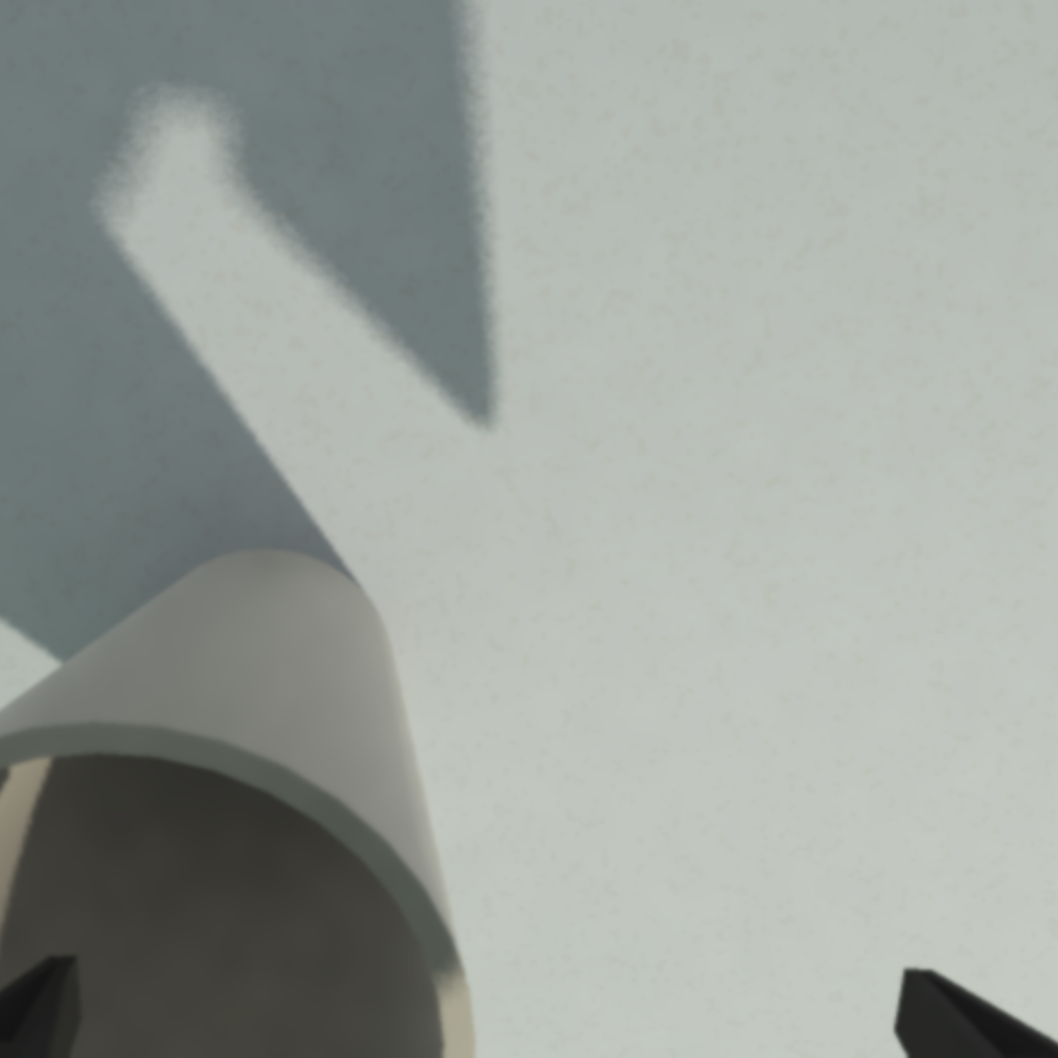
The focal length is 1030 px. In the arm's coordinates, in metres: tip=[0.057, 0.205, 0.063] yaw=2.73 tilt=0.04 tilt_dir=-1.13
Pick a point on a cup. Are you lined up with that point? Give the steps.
Cup: pixel (160, 847)
Where the gripper would land: (460, 694)
Offset right in the image ≈ -0.049 m
Offset up in the image ≈ -0.015 m
Image right, in the arm's axes = (cos(yaw), sin(yaw)) = (cos(2.73), sin(2.73)) = (-0.916, 0.400)
Image up, in the arm's axes = (-sin(yaw), cos(yaw)) = (-0.400, -0.916)
Move = offset right · image right + offset up · image up = -0.049 · (-0.916, 0.400) + (-0.015) · (-0.400, -0.916) = (0.051, -0.006) m
New position = tip + move = (0.057, 0.205) + (0.051, -0.006) = (0.108, 0.199) m
Length of the move = √(0.051² + (-0.006)²) = 0.051 m
Lined up (within 0.02 m)? 0.051 ≥ 0.02, so no
